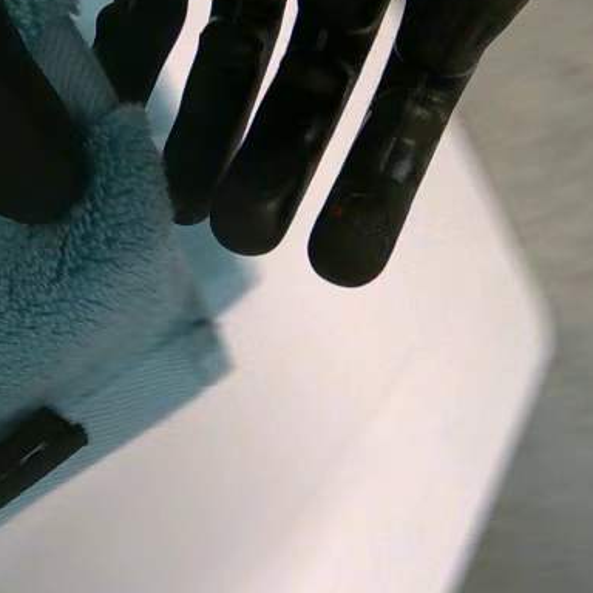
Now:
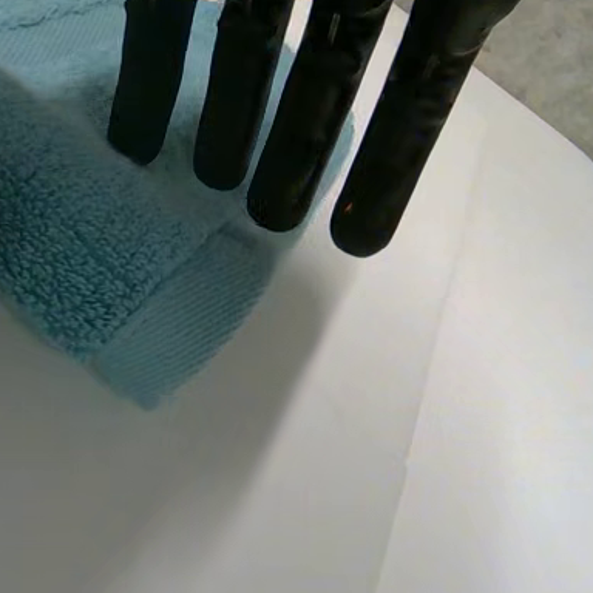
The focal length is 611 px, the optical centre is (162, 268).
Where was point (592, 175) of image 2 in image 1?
[535, 346]
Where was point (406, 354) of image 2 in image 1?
[235, 570]
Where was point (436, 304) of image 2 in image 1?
[283, 522]
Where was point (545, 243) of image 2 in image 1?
[429, 441]
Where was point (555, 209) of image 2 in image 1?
[465, 397]
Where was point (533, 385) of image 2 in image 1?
[326, 592]
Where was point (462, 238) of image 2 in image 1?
[347, 447]
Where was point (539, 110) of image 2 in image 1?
[529, 263]
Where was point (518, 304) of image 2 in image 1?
[358, 515]
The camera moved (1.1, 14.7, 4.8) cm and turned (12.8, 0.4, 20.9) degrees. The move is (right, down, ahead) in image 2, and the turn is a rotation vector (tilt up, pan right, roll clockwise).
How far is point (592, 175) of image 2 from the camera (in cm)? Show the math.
In image 1: (535, 346)
Lens distortion: small
Without the rotation = (535, 346) rotated by (-12.8, -0.4, -20.9) degrees = (568, 342)
Parallax in y = 342 - 175 = 167 px
Pixels from centre = 342 - 268 = 74 px
Depth = (focal length · move down - pixels from centre · move ahead) / parallax = (611 · 14.7 - 74 · 4.8) / 167 = (8981.7 - 355.2) / 167 = 8626.5 / 167 = 51.7 cm
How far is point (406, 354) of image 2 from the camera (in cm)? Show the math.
In image 1: (235, 570)
Lens distortion: small
Without the rotation = (235, 570) rotated by (-12.8, -0.4, -20.9) degrees = (386, 705)
Parallax in y = 705 - 354 = 351 px
Pixels from centre = 705 - 268 = 437 px
Depth = (focal length · move down - pixels from centre · move ahead) / parallax = (611 · 14.7 - 437 · 4.8) / 351 = (8981.7 - 2097.6) / 351 = 6884.1 / 351 = 19.6 cm
